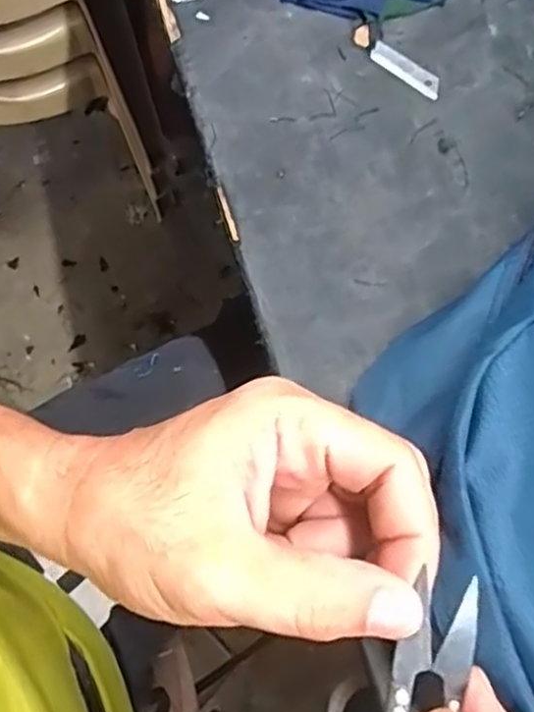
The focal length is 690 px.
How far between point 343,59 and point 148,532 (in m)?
0.39

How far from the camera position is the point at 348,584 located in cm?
21.4

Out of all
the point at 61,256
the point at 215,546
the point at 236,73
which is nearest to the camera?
the point at 215,546

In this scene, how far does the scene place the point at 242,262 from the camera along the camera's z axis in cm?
43.3

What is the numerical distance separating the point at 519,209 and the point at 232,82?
216 mm

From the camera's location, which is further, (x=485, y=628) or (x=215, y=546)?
(x=485, y=628)

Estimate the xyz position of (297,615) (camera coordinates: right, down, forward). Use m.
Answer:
(0.009, 0.074, 0.210)

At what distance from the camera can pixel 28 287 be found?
1.28 metres

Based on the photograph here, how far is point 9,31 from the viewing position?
802 millimetres

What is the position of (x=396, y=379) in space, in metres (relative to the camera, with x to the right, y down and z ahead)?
(0.070, 0.012, 0.385)

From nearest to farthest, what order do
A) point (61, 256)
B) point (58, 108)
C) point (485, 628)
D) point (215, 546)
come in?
point (215, 546) → point (485, 628) → point (58, 108) → point (61, 256)

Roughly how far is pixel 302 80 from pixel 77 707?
0.41 metres

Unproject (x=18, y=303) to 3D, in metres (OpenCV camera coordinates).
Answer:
(-0.473, -0.099, 1.283)

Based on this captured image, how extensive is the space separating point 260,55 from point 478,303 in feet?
0.81

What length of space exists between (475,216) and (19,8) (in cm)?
62.5

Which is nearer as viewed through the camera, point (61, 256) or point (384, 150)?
point (384, 150)

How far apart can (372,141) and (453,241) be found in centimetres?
8.9

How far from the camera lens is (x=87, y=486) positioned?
233mm

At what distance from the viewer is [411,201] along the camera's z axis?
0.45m

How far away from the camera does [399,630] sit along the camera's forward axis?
221mm

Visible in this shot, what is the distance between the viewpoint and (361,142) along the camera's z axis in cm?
46.6

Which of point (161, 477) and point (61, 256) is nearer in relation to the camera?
point (161, 477)

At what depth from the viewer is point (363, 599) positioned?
8.46 inches
